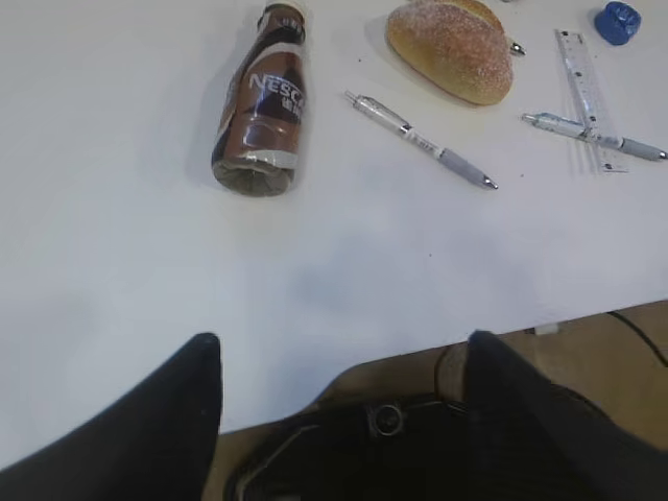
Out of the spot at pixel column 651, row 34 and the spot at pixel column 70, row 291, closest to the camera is the spot at pixel column 70, row 291.
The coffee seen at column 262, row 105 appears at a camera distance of 34.4 cm.
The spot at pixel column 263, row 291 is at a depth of 36.3 cm.
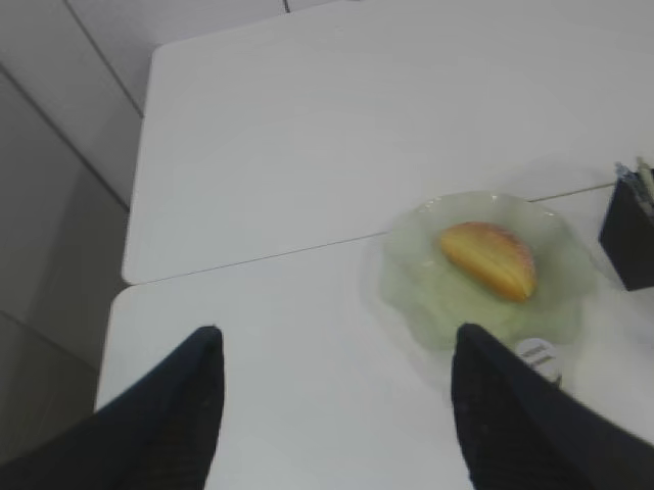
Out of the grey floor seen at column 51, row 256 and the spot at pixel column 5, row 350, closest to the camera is the spot at pixel column 5, row 350.
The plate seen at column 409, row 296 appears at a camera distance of 57.1 cm.
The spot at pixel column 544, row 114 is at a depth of 73.0 cm.
